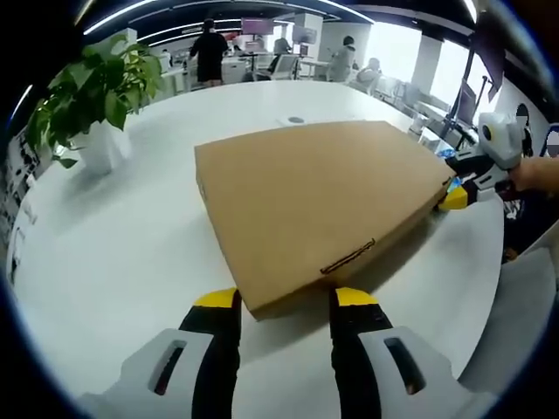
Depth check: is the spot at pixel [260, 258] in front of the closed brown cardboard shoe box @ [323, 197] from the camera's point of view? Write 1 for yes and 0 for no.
1
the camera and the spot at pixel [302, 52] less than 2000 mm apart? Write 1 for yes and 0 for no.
0
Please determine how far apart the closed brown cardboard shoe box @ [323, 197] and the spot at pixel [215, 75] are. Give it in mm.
2757 mm
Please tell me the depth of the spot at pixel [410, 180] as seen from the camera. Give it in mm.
145 mm
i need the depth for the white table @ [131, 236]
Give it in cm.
18.2 cm
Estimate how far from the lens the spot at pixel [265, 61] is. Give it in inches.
101.4 in
